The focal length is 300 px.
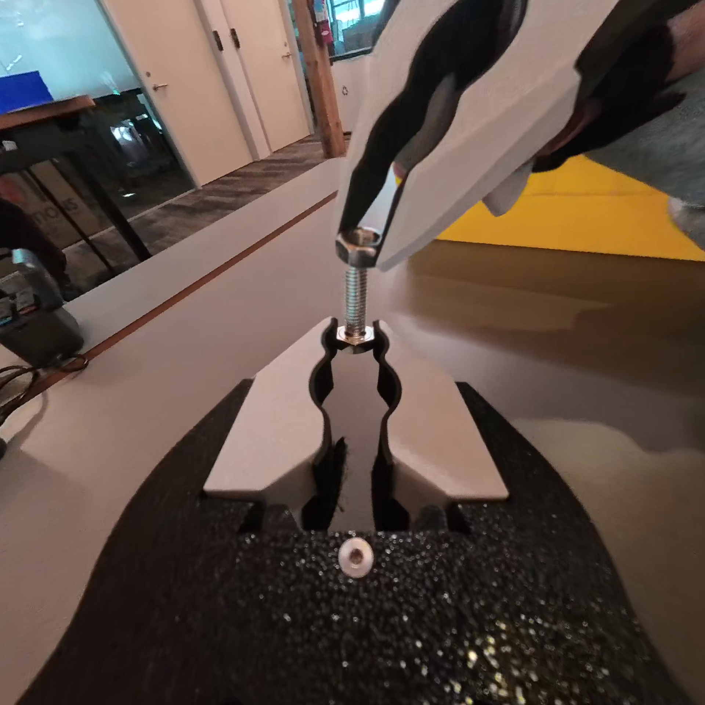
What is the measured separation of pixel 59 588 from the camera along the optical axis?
0.510 ft

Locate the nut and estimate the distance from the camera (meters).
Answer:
(358, 246), 0.099 meters

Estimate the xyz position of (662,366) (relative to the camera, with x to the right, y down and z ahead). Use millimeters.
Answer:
(187, 9, 179)

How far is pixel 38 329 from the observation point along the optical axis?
28.4cm

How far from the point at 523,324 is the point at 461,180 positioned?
0.17 metres

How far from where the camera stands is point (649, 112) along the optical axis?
3.60 inches

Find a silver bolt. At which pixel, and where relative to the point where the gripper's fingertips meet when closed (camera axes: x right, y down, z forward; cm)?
(354, 296), offset (0.0, -0.7, -3.4)

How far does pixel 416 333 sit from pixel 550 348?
9.2 centimetres

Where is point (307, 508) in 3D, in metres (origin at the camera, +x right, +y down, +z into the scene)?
(-0.024, 0.084, 0.160)

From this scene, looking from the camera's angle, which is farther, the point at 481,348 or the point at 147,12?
the point at 147,12

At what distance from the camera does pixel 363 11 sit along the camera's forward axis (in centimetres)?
393.4

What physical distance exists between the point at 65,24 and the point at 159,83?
27.01 inches

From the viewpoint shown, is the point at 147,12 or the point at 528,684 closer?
the point at 528,684

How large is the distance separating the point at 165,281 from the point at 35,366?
162 mm

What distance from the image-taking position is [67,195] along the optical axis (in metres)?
2.78

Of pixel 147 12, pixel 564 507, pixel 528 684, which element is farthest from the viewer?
pixel 147 12

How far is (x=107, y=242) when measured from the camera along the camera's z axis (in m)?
2.75

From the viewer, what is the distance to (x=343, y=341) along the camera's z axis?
12.7 cm

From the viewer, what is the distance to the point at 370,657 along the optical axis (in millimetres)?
40
